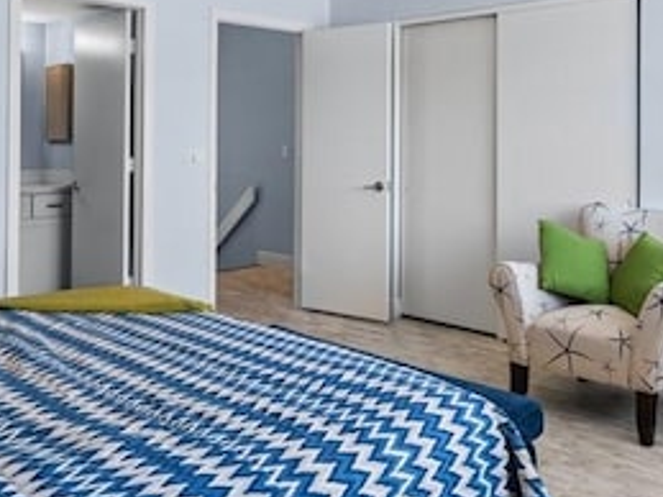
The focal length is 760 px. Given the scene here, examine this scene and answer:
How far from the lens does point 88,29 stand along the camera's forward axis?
4.86m

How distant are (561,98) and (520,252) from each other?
2.95 feet

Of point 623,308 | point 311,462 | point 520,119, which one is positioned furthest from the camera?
point 520,119

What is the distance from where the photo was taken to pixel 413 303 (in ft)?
16.6

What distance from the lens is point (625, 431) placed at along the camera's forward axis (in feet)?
10.1

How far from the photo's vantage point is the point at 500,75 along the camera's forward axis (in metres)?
4.26

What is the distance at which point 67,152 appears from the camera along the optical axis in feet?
19.6

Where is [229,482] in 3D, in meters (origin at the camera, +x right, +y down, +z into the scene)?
(-0.15, 0.36, 1.28)

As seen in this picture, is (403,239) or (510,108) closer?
(510,108)

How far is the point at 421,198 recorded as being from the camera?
492 centimetres

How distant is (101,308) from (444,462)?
4.79ft

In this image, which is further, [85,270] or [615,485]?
[85,270]

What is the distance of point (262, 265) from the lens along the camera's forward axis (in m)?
7.41

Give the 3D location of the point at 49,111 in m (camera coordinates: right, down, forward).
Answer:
(-2.14, -1.08, 6.00)

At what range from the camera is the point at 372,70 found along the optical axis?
4.86 metres

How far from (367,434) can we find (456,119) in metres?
3.46

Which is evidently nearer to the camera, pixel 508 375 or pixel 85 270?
pixel 508 375

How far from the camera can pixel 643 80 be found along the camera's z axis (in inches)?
144

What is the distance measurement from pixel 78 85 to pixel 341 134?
1.73m

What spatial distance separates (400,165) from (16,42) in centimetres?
237

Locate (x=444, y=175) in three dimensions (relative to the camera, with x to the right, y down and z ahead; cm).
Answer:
(72, -47, 476)

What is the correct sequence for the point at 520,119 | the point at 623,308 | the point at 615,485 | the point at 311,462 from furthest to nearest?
the point at 520,119 > the point at 623,308 > the point at 615,485 > the point at 311,462

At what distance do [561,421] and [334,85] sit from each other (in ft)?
9.05
